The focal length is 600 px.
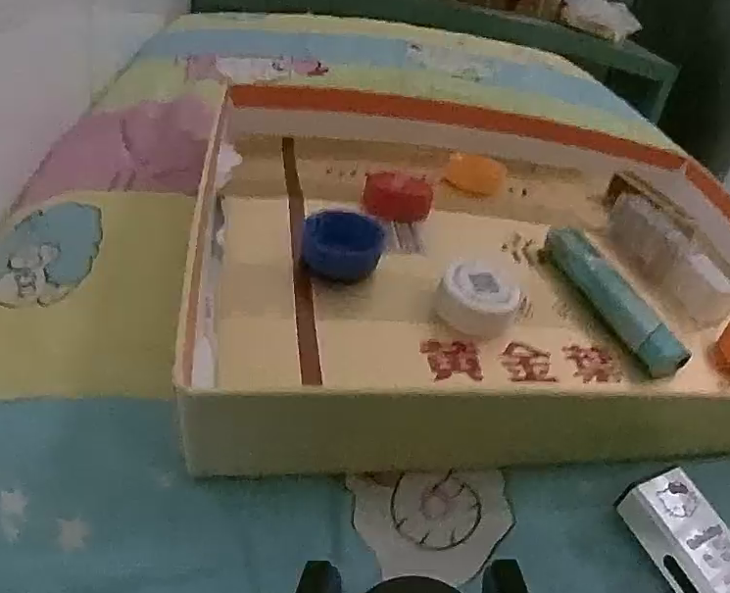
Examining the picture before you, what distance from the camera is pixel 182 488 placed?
14.5 centimetres

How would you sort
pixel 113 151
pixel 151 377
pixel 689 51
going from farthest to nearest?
1. pixel 689 51
2. pixel 113 151
3. pixel 151 377

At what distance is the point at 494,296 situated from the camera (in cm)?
20.9

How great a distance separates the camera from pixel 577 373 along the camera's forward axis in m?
0.205

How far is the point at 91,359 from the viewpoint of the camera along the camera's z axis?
177 millimetres

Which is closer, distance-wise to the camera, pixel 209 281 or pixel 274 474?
pixel 274 474

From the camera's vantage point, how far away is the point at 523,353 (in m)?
0.208

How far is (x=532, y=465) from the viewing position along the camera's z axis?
0.549 feet

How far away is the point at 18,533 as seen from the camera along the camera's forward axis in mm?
125

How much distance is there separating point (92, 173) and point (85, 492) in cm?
19.1

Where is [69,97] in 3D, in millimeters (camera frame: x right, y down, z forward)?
(-185, -134, 334)

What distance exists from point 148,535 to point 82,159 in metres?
0.231

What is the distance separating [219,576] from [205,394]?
0.043 meters

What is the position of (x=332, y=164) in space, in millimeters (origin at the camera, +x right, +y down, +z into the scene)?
(-17, -69, 308)

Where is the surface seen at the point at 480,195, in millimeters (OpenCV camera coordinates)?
(59, -53, 306)

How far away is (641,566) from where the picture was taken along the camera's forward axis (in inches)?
5.65

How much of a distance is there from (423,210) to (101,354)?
14.5 cm

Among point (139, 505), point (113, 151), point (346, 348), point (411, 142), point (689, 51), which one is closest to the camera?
point (139, 505)

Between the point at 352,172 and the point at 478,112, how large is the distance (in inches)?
3.62

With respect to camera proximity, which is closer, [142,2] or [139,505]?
[139,505]

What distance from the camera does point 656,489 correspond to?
148 millimetres

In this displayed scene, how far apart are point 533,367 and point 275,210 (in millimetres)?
122

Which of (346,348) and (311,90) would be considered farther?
(311,90)
